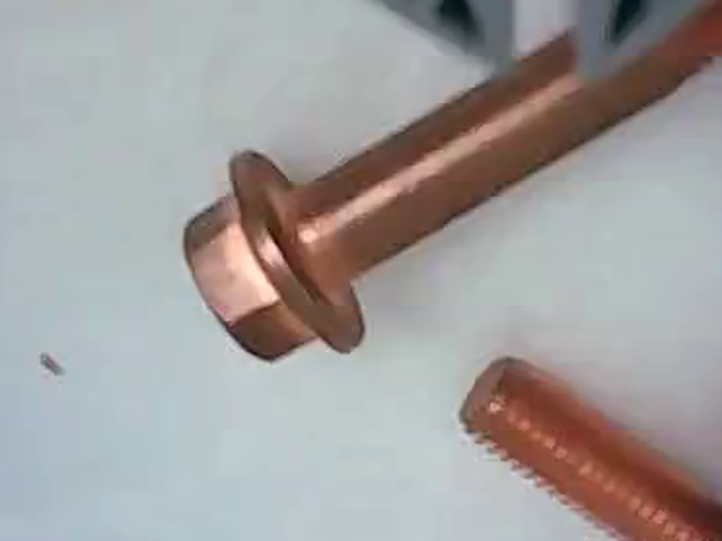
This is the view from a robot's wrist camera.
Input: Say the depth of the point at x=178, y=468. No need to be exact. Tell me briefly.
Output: In camera coordinates, the point at x=178, y=468 has a depth of 18cm.
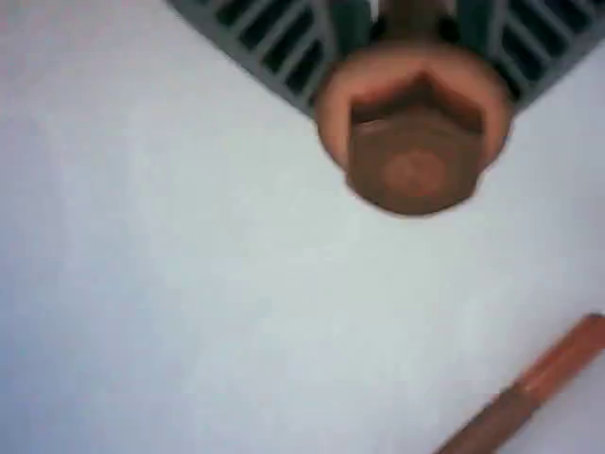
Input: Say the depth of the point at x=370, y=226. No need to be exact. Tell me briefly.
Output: In camera coordinates, the point at x=370, y=226 has a depth of 25cm.
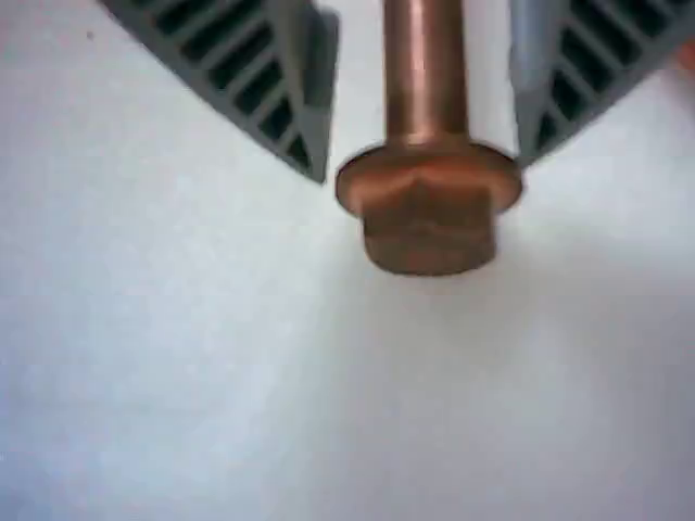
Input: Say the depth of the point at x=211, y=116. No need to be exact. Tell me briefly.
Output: In camera coordinates, the point at x=211, y=116 has a depth of 14cm.
